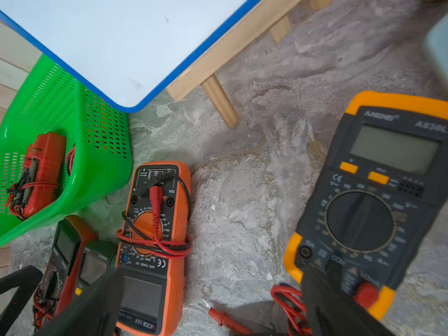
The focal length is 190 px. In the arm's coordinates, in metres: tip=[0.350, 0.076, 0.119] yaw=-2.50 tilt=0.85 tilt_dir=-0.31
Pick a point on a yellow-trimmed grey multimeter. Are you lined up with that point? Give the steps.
Yellow-trimmed grey multimeter: at (405, 144)
Where the gripper would land, going straight down: (277, 246)
Error right in the image ≈ 0.095 m
Error up in the image ≈ 0.072 m
Image right, in the arm's axes = (cos(yaw), sin(yaw)) = (cos(-2.50), sin(-2.50)) = (-0.801, -0.598)
Image up, in the arm's axes = (-sin(yaw), cos(yaw)) = (0.598, -0.801)
Move = error right · image right + error up · image up = 0.095 · (-0.801, -0.598) + 0.072 · (0.598, -0.801) = (-0.033, -0.114) m
Goal = tip + move = (0.350, 0.076) + (-0.033, -0.114) = (0.317, -0.038) m
Length of the move = √((-0.033)² + (-0.114)²) = 0.119 m
Lined up (within 0.02 m)? 0.119 ≥ 0.02, so no
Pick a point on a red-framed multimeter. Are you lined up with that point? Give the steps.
Red-framed multimeter: at (151, 310)
Where the gripper would land, going straight down: (277, 246)
Error right in the image ≈ -0.118 m
Error up in the image ≈ -0.064 m
Image right, in the arm's axes = (cos(yaw), sin(yaw)) = (cos(-2.50), sin(-2.50)) = (-0.801, -0.598)
Image up, in the arm's axes = (-sin(yaw), cos(yaw)) = (0.598, -0.801)
Move = error right · image right + error up · image up = -0.118 · (-0.801, -0.598) + (-0.064) · (0.598, -0.801) = (0.056, 0.122) m
Goal = tip + move = (0.350, 0.076) + (0.056, 0.122) = (0.406, 0.198) m
Length of the move = √(0.056² + 0.122²) = 0.134 m
Lined up (within 0.02 m)? 0.134 ≥ 0.02, so no
